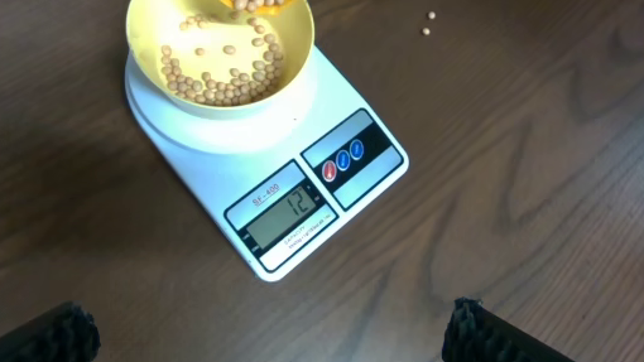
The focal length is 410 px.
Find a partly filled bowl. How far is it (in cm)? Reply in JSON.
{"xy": [148, 19], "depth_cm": 27.1}
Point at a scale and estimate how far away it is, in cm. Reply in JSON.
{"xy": [198, 158], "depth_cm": 29.6}
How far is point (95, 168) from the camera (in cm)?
30.7
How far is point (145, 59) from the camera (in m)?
0.261
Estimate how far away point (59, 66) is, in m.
0.328
